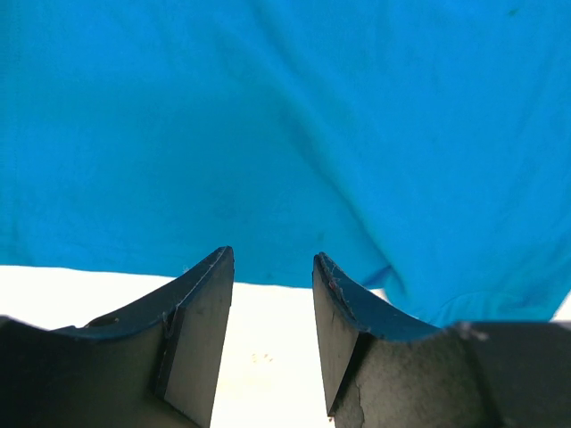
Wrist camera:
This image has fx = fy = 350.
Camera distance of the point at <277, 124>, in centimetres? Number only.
26.1

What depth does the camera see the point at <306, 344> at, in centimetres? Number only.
33.9

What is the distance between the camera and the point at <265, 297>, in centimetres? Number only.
30.8

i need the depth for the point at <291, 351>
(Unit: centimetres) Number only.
33.6

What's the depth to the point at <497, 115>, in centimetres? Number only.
31.6

